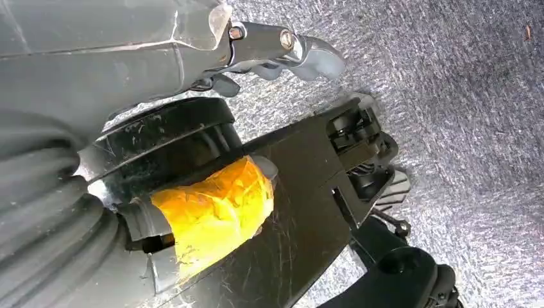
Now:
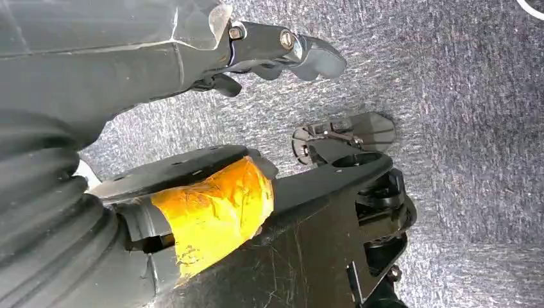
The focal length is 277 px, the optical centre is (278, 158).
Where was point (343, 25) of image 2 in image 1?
[303, 19]
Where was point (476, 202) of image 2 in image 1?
[473, 152]
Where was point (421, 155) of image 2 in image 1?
[407, 121]
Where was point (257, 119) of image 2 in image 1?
[245, 127]
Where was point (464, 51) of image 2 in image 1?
[419, 13]
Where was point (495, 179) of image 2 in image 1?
[483, 125]
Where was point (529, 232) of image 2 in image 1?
[532, 169]
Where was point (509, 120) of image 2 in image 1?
[479, 66]
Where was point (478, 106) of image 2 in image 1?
[446, 60]
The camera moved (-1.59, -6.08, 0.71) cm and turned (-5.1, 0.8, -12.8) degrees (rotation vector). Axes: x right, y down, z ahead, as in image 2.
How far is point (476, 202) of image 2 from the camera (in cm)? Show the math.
In image 1: (473, 152)
Lens distortion: small
Without the rotation = (473, 152) rotated by (5.1, -0.8, 12.8) degrees = (466, 170)
Disparity in y = 170 − 202 = -32 px
Pixels from centre = 170 − 158 = 12 px
Depth = (focal length × move down − pixels from centre × move ahead) ÷ disparity = (277 × (-6.08) − 12 × 0.71) ÷ (-32) = (-1684.16 − 8.52) ÷ (-32) = -1692.68 ÷ (-32) = 52.9 cm
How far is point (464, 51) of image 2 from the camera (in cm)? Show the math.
In image 1: (419, 13)
Lens distortion: small
Without the rotation = (419, 13) rotated by (5.1, -0.8, 12.8) degrees = (453, 18)
Disparity in y = 18 − 51 = -33 px
Pixels from centre = 18 − 158 = -140 px
Depth = (focal length × move down − pixels from centre × move ahead) ÷ disparity = (277 × (-6.08) − (-140) × 0.71) ÷ (-33) = (-1684.16 − (-99.4)) ÷ (-33) = -1584.76 ÷ (-33) = 48.0 cm
